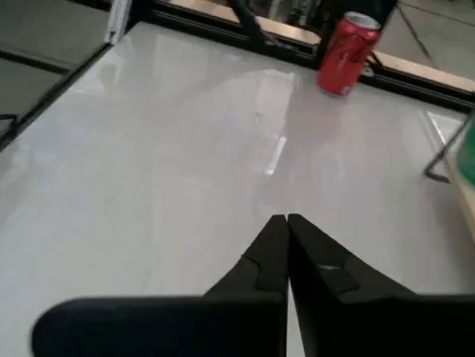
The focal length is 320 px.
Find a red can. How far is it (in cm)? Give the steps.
Location: (355, 36)
Endpoints: (329, 45), (365, 63)
Size in pixels = √((365 − 329)² + (63 − 45)²) = 40 px
True size ≈ 6.7 cm
Depth = focal length × true size / size in pixels = 320 × 6.7 / 40 = 53.6 cm
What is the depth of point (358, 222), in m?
0.376
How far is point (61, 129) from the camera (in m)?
0.368
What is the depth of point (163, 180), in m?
0.351
